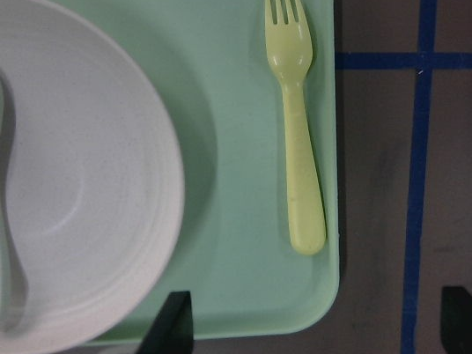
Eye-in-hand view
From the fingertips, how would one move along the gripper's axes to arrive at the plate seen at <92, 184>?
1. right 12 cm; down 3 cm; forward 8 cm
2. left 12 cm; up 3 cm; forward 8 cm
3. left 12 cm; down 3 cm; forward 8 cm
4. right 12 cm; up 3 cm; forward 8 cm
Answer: 2. left 12 cm; up 3 cm; forward 8 cm
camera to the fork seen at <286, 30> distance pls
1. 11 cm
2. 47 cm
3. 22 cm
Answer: 3. 22 cm
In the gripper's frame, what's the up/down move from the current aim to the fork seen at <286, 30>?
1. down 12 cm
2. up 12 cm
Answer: 2. up 12 cm
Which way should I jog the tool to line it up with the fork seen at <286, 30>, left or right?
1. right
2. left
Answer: 2. left
